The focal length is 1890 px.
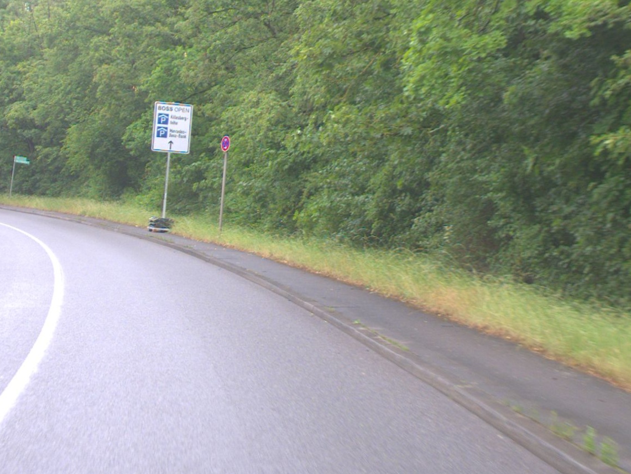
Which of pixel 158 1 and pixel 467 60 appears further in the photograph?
pixel 158 1

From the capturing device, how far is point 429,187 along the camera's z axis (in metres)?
39.1

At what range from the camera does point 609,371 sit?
50.7 feet

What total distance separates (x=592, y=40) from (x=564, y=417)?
8.89 metres

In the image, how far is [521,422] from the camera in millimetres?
12351

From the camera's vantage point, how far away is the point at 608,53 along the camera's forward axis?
71.9 feet

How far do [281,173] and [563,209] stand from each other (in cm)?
2966

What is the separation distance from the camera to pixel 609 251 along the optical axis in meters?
22.5

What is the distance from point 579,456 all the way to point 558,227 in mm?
16373

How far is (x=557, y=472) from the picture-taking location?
1047cm

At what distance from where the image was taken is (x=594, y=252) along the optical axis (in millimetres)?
23750

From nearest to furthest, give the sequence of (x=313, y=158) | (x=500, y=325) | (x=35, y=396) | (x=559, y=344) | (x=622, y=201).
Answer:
1. (x=35, y=396)
2. (x=559, y=344)
3. (x=500, y=325)
4. (x=622, y=201)
5. (x=313, y=158)

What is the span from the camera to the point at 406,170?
3972cm

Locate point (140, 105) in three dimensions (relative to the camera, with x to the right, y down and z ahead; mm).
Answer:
(-7072, -5250, 76142)

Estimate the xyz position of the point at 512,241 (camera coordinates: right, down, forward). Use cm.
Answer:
(326, 7, 3144)

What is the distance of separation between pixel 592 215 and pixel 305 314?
13.3ft

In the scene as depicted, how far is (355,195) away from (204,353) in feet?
81.3

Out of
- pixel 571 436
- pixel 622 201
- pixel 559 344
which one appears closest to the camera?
pixel 571 436

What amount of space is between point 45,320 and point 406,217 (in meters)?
18.8

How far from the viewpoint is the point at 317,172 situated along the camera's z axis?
53.2 meters

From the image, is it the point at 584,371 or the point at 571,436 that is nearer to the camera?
the point at 571,436

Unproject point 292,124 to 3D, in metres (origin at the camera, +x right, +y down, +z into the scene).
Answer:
(-0.65, -3.21, 54.33)

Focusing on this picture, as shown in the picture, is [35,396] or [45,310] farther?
[45,310]
